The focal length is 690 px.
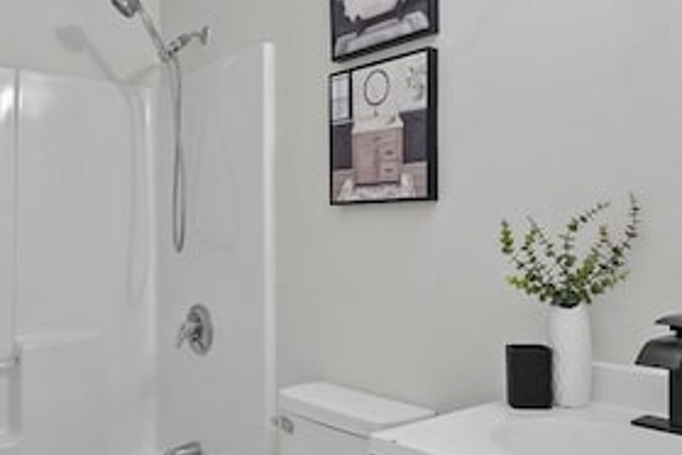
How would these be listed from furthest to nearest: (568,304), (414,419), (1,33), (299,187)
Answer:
(1,33), (299,187), (414,419), (568,304)

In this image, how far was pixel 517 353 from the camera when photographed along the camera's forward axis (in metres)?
1.37

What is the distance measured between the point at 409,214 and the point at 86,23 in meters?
1.66

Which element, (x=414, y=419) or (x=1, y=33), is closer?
(x=414, y=419)

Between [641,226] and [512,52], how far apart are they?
477 millimetres

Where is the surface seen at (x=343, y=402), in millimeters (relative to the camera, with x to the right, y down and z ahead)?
(4, 442, 1741)

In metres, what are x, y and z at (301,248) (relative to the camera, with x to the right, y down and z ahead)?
(-0.12, 0.06, 2.07)

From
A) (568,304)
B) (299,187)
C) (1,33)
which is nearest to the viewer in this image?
(568,304)

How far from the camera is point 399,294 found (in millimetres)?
1777

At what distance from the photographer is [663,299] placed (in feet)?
4.24

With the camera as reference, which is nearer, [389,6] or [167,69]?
[389,6]

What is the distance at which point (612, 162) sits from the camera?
4.47 feet

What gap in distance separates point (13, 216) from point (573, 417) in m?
1.97

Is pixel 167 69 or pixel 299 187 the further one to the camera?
pixel 167 69

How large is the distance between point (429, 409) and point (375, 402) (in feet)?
0.49

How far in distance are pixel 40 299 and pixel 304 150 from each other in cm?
116

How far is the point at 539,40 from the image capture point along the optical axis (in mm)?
1485

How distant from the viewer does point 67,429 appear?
2.46 m

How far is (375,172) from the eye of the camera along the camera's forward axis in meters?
1.81

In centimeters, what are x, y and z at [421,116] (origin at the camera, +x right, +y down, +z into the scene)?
(19, -27, 169)

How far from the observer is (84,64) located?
266 centimetres

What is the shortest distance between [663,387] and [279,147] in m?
1.29

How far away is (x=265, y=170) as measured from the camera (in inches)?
85.3
